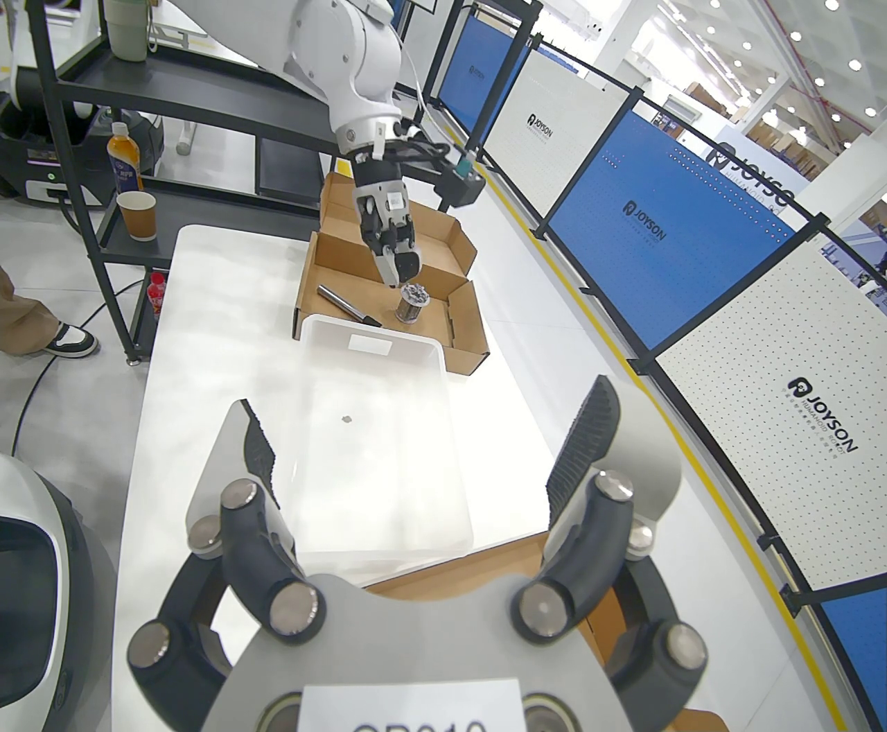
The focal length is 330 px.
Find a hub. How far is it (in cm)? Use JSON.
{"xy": [411, 301], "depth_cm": 56.7}
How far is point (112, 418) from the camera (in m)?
0.965
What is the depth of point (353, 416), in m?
0.460
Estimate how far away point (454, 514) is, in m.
0.360
